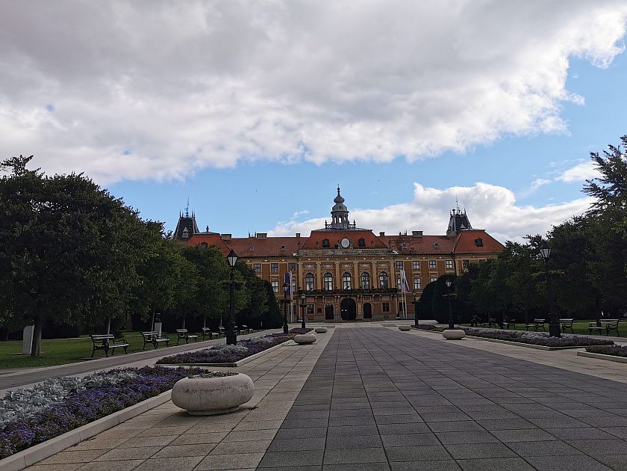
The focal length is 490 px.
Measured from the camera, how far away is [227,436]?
660cm

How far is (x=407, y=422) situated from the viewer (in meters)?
6.95

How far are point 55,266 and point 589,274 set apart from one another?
100ft

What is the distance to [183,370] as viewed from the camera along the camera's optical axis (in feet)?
42.1

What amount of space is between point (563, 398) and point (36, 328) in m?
21.8

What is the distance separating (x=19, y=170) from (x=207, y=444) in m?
22.7

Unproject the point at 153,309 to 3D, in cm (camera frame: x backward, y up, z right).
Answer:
(-4288, -647, -1392)

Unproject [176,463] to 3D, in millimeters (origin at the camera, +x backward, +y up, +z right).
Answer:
(-5419, -2514, -1507)

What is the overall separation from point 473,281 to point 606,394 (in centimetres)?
4939

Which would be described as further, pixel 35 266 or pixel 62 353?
pixel 62 353

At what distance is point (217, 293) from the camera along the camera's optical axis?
4651cm

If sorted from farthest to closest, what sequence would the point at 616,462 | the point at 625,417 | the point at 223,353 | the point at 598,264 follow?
the point at 598,264 → the point at 223,353 → the point at 625,417 → the point at 616,462

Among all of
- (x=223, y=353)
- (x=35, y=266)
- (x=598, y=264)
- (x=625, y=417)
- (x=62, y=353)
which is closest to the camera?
(x=625, y=417)

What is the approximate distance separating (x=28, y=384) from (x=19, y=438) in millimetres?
8326

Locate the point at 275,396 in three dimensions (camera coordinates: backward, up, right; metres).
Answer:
(-9.82, -3.23, -0.75)

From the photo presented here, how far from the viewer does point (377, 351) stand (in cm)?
2114

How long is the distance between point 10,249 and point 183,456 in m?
18.8

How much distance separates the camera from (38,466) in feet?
18.5

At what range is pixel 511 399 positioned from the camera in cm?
845

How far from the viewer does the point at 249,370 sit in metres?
14.7

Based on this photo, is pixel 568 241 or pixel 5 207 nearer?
pixel 5 207

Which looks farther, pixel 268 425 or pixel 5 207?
pixel 5 207

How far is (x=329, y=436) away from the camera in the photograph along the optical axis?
635 centimetres
